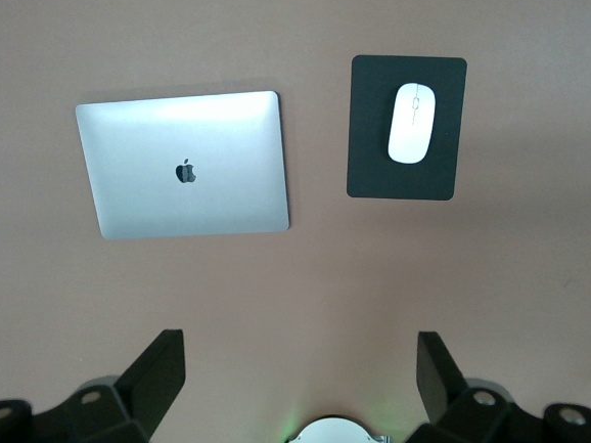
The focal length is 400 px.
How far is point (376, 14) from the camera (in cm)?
55.3
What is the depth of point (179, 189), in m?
0.612
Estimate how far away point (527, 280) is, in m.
0.644
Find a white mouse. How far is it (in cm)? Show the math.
Location: (410, 124)
Opposite edges: (405, 162), (418, 83)
Size in the image = √((418 - 405)² + (162 - 83)²) = 80 px
True size ≈ 11.2 cm
Distance from the camera = focal length · true size / size in the image = 400 · 11.2 / 80 = 56.0 cm
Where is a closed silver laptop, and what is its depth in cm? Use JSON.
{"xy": [184, 167], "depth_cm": 60.3}
